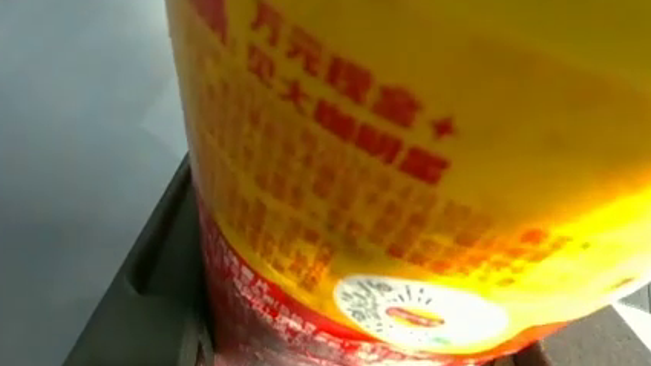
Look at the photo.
Question: Depth of the spot at pixel 57,78 minus depth of the spot at pixel 22,198?
Answer: Around 34 mm, I think.

Question: Depth of the spot at pixel 25,31 minus depth of the spot at pixel 103,265?
Answer: Around 49 mm, I think.

Question: Depth of the spot at pixel 100,66 minus depth of the spot at pixel 86,228?
Answer: Around 43 mm, I think.

Question: How much distance separates the camera from the spot at pixel 141,169?
Answer: It's roughly 231 mm from the lens.

Question: how far away is the spot at pixel 22,198 from the spot at pixel 25,31
Answer: ~101 mm

